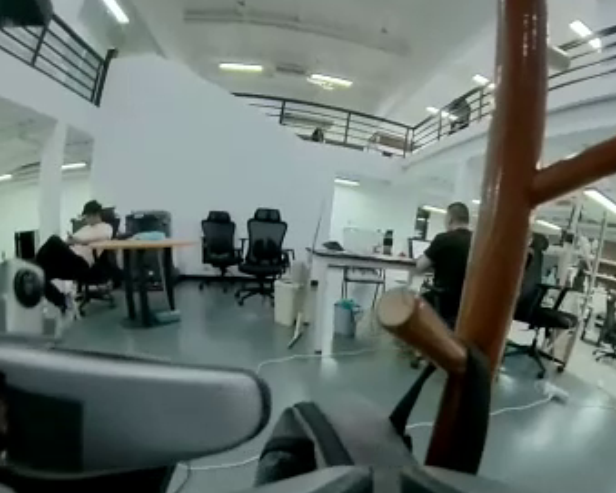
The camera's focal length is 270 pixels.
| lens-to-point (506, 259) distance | 4.8 inches |
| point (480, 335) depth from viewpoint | 4.8 inches |
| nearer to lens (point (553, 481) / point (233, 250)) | point (553, 481) |
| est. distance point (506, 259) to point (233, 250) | 154.5 inches |
